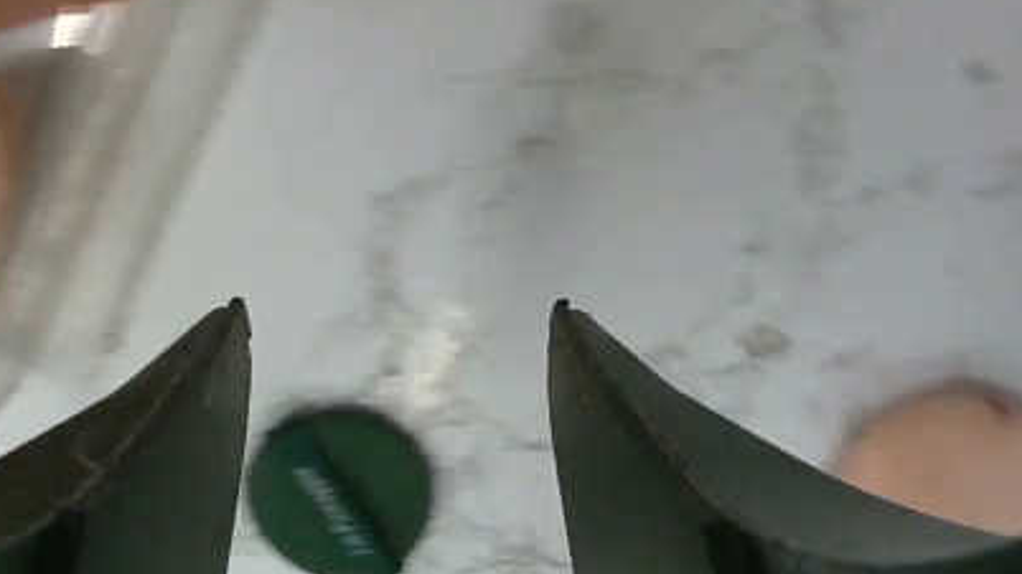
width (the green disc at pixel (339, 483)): 5 centimeters
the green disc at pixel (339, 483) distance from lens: 26 centimeters
